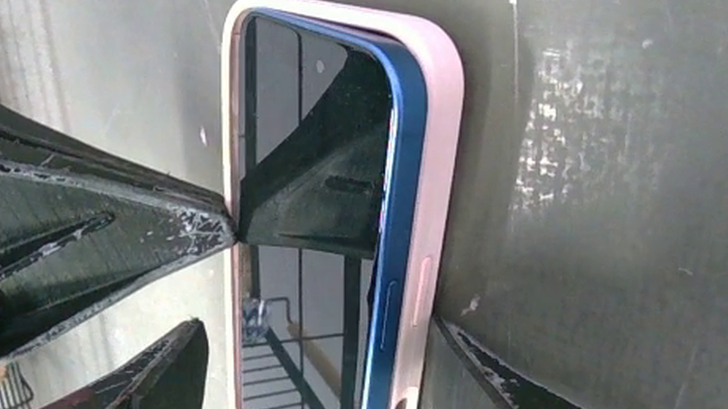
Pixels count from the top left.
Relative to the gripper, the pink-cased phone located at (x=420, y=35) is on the right.
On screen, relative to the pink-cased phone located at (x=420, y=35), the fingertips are lower.
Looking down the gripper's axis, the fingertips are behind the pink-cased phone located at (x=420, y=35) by 0.029 meters.
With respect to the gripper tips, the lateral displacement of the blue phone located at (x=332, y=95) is 0.003 meters to the right.
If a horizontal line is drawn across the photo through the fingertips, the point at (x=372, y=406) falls below it.
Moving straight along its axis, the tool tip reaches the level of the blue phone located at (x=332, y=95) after 0.034 meters.
